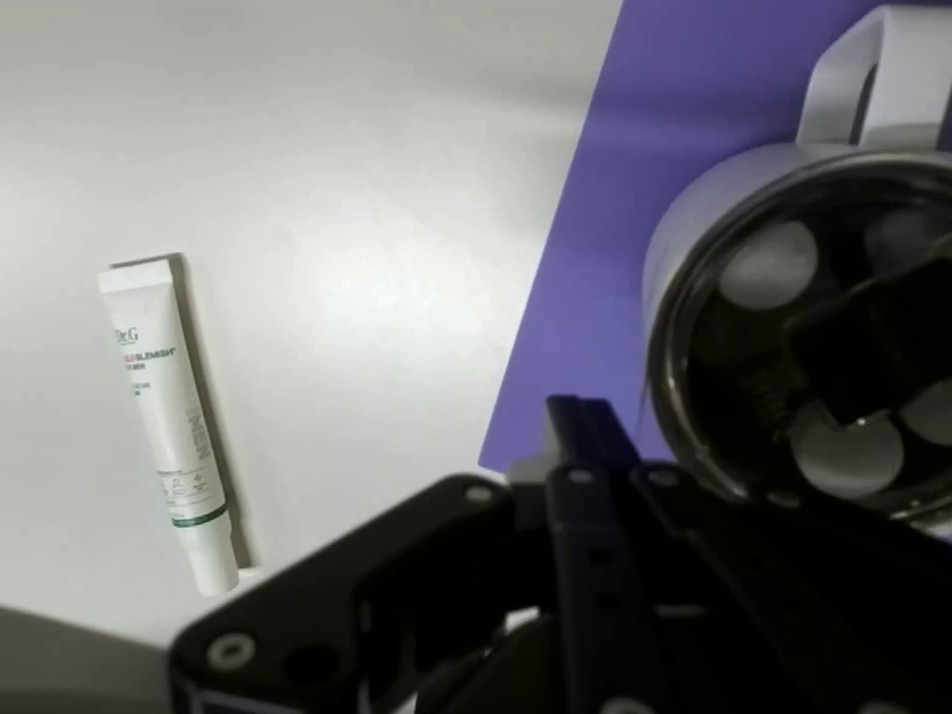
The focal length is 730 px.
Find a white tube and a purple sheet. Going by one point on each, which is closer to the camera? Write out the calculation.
White tube: at (136, 286), depth ≈ 29.1 cm
Purple sheet: at (706, 68), depth ≈ 22.8 cm
Comparison: 22.8 < 29.1
Closer to the camera: purple sheet
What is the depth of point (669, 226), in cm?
21.1
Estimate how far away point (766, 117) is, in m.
0.228
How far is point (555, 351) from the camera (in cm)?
26.7
